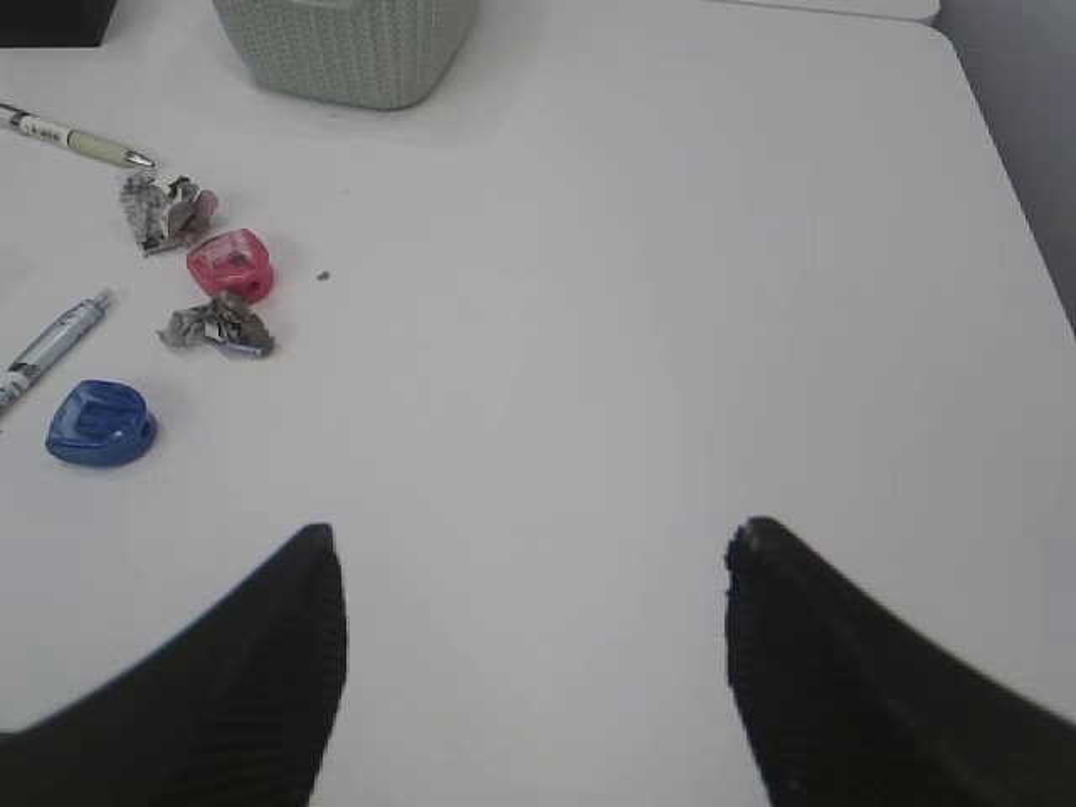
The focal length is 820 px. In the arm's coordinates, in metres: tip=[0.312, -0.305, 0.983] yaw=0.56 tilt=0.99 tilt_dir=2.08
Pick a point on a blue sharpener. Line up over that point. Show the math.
Blue sharpener: pixel (103, 427)
Where the gripper would land: (478, 755)
Gap right in the picture ~ -0.167 m
Gap up in the picture ~ 0.132 m
Picture right, in the arm's axes = (cos(yaw), sin(yaw)) = (cos(0.56), sin(0.56)) = (0.847, 0.531)
Picture up, in the arm's axes = (-sin(yaw), cos(yaw)) = (-0.531, 0.847)
Move = gap right * picture right + gap up * picture up = -0.167 * (0.847, 0.531) + 0.132 * (-0.531, 0.847) = (-0.212, 0.023) m
Goal = tip + move = (0.312, -0.305) + (-0.212, 0.023) = (0.100, -0.282) m
Length of the move = sqrt((-0.212)**2 + 0.023**2) = 0.213 m
Already lined up (within 0.02 m)? 0.213 >= 0.02, so no
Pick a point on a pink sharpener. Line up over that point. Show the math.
Pink sharpener: pixel (229, 261)
Where the gripper would land: (478, 755)
Gap right in the picture ~ -0.133 m
Gap up in the picture ~ 0.234 m
Picture right, in the arm's axes = (cos(yaw), sin(yaw)) = (cos(0.56), sin(0.56)) = (0.847, 0.531)
Picture up, in the arm's axes = (-sin(yaw), cos(yaw)) = (-0.531, 0.847)
Move = gap right * picture right + gap up * picture up = -0.133 * (0.847, 0.531) + 0.234 * (-0.531, 0.847) = (-0.237, 0.128) m
Goal = tip + move = (0.312, -0.305) + (-0.237, 0.128) = (0.075, -0.177) m
Length of the move = sqrt((-0.237)**2 + 0.128**2) = 0.269 m
Already lined up (within 0.02 m)? 0.269 >= 0.02, so no
